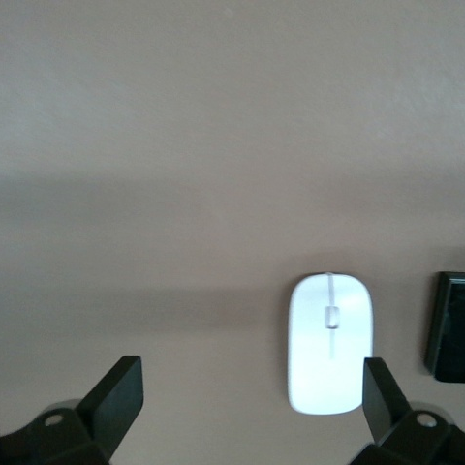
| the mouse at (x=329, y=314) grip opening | 0.06 m |
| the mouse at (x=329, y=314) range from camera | 0.25 m |
